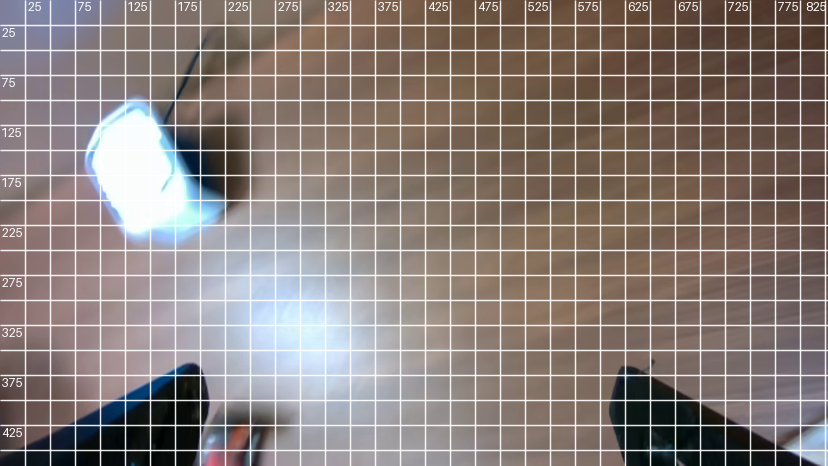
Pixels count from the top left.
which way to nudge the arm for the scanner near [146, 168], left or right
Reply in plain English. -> Relative to my fingers, the scanner near [146, 168] is on my left.
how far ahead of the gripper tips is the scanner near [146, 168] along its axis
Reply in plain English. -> Only counting the approach direction, the scanner near [146, 168] is forward of the fingertip plane by 34.1 centimetres.
